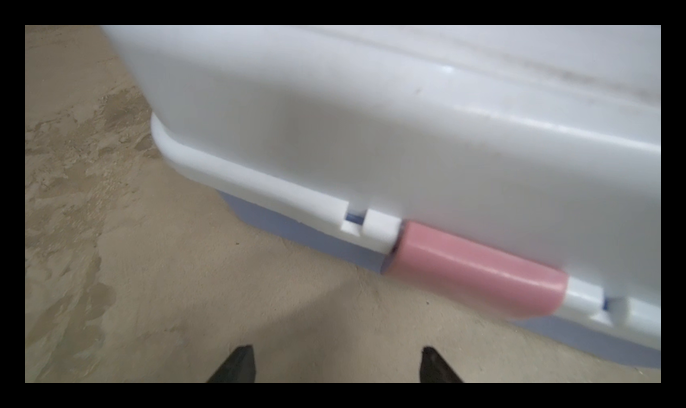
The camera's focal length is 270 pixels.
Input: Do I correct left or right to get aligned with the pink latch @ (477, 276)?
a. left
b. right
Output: b
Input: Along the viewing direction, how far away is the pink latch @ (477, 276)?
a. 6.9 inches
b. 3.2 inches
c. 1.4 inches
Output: b
